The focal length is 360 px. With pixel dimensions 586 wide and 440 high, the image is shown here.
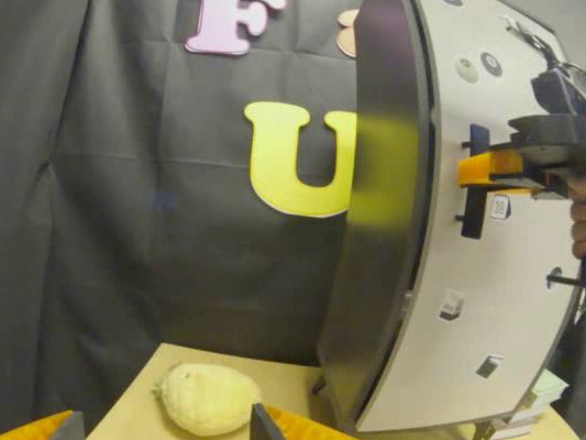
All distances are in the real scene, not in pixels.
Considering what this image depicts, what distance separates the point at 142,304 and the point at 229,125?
0.581 meters

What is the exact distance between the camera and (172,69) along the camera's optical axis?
0.853 m

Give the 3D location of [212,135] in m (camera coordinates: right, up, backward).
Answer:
(-0.194, 0.247, -0.863)

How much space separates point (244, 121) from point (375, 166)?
1.342 ft

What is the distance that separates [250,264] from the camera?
859 millimetres

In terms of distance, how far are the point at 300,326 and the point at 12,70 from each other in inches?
40.18

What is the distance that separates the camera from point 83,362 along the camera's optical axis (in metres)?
0.808

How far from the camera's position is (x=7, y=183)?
1.924 feet

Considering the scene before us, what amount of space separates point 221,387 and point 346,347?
0.233m

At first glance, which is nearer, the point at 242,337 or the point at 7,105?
the point at 7,105

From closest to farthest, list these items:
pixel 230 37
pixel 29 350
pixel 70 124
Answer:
pixel 29 350
pixel 70 124
pixel 230 37

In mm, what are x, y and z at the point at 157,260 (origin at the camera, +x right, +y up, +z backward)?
(-338, -115, -833)

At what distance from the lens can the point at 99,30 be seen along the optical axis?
80.7 cm

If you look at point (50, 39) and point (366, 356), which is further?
point (50, 39)

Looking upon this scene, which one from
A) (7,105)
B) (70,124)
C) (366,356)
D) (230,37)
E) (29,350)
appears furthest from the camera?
(230,37)

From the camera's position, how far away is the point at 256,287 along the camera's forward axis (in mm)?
861

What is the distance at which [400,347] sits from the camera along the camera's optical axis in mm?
452

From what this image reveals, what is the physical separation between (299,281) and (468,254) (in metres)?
0.496

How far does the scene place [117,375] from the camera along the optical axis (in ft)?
2.733

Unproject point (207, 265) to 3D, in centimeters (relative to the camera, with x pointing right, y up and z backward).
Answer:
(-21.1, -12.9, -84.8)

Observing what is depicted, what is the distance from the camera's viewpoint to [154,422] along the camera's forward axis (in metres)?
0.504

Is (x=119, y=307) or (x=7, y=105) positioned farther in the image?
(x=119, y=307)

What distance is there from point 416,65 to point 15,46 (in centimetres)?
84.2
